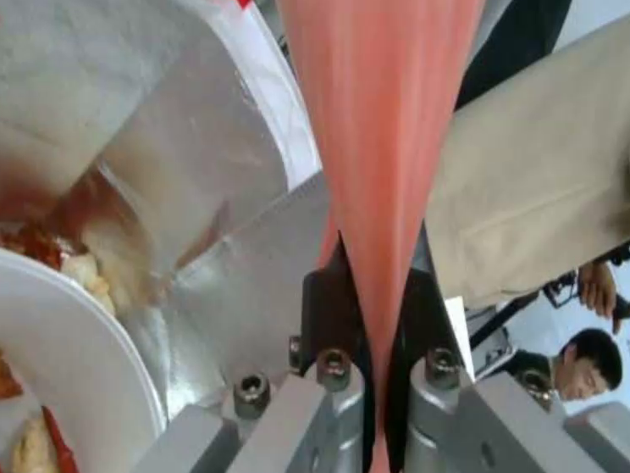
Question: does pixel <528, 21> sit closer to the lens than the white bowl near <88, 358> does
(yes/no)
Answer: no

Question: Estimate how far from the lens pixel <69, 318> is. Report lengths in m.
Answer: 0.320 m

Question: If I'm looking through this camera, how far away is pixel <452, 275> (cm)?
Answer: 84.8 cm

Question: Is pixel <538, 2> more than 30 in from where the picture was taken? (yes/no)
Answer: yes

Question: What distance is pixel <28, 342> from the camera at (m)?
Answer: 0.318 m

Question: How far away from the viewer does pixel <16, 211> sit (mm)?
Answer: 361 mm

